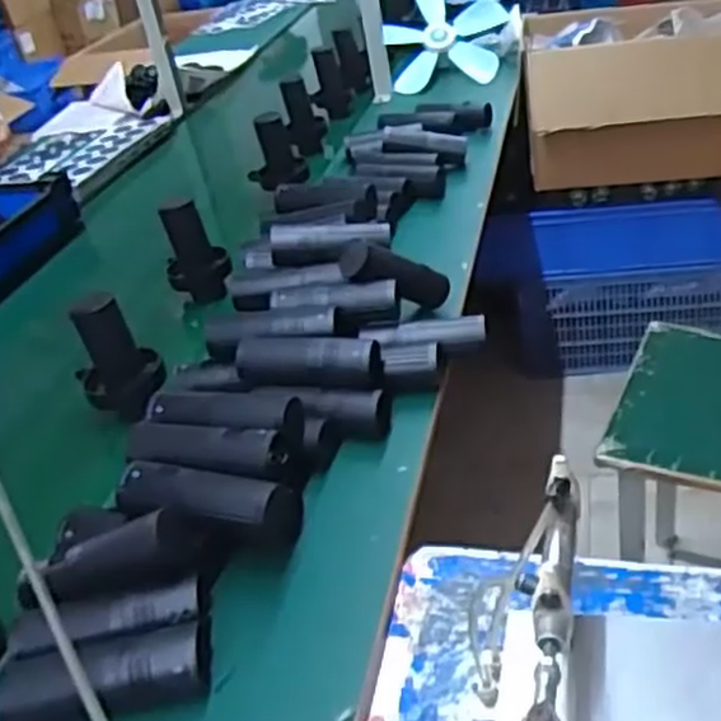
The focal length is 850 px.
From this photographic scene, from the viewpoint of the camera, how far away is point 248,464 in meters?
0.87

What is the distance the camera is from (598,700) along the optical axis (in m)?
0.53

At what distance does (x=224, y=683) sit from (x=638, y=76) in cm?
151.3

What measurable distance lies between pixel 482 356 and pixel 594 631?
5.181 feet

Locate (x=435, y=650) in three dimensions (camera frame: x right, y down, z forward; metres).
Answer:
(0.070, 0.258, 0.781)

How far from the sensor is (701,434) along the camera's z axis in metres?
1.04

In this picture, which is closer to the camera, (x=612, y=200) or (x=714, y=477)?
(x=714, y=477)

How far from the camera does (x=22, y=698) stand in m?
0.76

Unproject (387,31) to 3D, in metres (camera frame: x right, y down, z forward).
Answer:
(0.068, -0.825, 2.080)

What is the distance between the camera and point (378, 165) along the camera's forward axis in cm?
157.7

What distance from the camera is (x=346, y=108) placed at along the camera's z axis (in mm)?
2077

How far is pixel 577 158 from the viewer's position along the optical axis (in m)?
1.92

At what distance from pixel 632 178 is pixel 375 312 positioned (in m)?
1.09

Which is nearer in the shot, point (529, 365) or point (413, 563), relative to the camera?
point (413, 563)

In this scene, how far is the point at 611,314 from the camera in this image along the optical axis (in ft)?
7.01

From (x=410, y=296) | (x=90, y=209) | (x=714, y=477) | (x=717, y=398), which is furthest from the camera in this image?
(x=90, y=209)

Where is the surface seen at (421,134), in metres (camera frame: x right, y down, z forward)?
(0.121, -0.445, 1.637)

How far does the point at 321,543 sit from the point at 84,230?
111.0 cm

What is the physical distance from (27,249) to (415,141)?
73.7 centimetres

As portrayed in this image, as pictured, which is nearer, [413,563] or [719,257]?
[413,563]

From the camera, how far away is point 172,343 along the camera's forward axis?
6.470ft

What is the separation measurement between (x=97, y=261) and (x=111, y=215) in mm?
124

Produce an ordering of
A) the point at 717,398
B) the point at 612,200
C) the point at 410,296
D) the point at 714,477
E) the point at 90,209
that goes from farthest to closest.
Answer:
the point at 612,200 → the point at 90,209 → the point at 410,296 → the point at 717,398 → the point at 714,477
